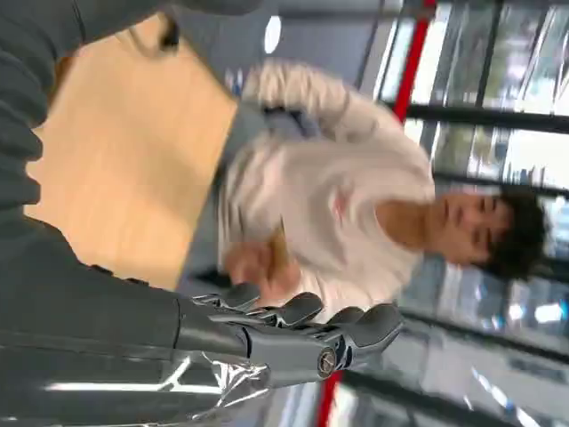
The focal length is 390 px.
The person at (x=340, y=223) is how far from the spot at pixel (x=108, y=255), in cm? A rough figure will do. Digits only.
Answer: 60
how far away is the person at (x=340, y=223) from the camera in this shot
[cm] A rough figure will do. Digits only.
Answer: 99
Please tell me the depth of the spot at pixel (x=310, y=242) as seen from the camera. [cm] A rough figure will do. Digits only.
Answer: 101
At what distance from the camera does the spot at pixel (x=108, y=255) appear, in cm? A rough figure will do. Digits only.
Answer: 53
For this image, determine the depth of the spot at pixel (x=162, y=54). [cm] A rough figure will do. Digits only.
Answer: 53
